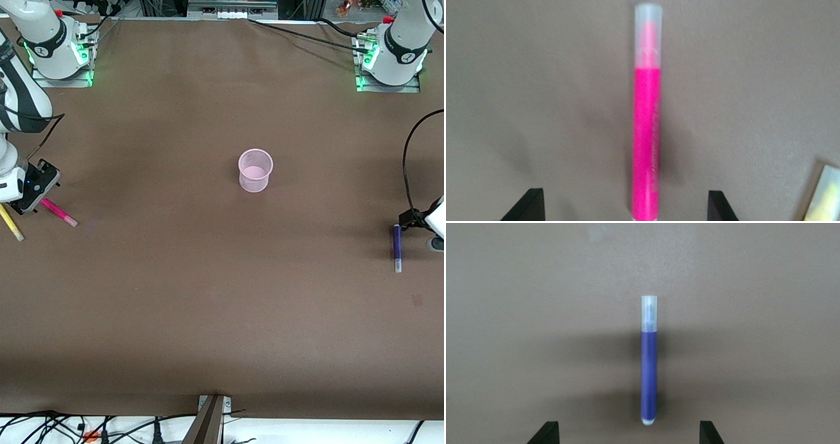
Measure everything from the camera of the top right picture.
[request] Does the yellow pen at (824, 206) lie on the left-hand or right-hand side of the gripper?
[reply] right
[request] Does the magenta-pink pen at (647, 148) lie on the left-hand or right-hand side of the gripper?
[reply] right
